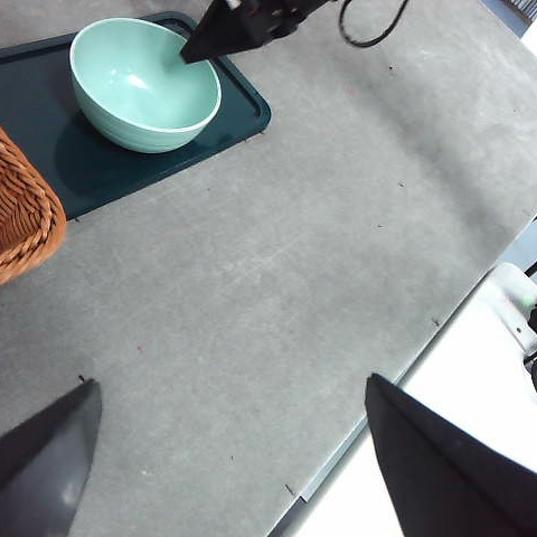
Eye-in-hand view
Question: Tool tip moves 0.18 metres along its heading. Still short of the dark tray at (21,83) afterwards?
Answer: Yes.

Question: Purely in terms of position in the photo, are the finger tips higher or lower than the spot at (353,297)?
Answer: In the photo, the finger tips appear lower than the spot at (353,297).

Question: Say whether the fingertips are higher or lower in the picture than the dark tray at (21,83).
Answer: In the picture, the fingertips appear lower than the dark tray at (21,83).

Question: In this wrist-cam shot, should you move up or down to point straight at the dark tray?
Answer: Needs to go up.

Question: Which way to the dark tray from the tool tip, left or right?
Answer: Pretty sure it's left.

